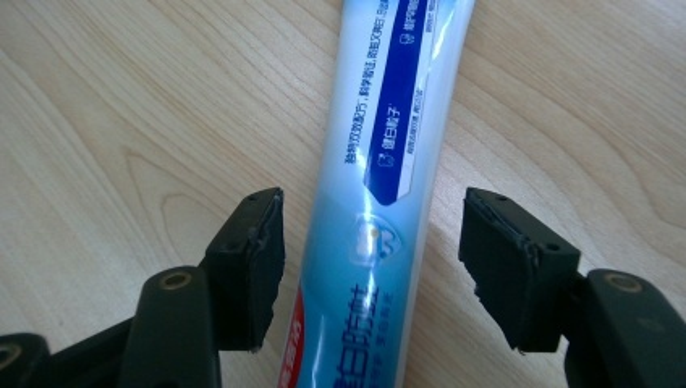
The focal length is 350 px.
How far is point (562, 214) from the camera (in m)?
0.13
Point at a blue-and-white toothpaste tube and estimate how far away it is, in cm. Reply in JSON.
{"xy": [402, 34], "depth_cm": 12.0}
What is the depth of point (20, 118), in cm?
16.7
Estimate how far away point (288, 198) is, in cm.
14.3
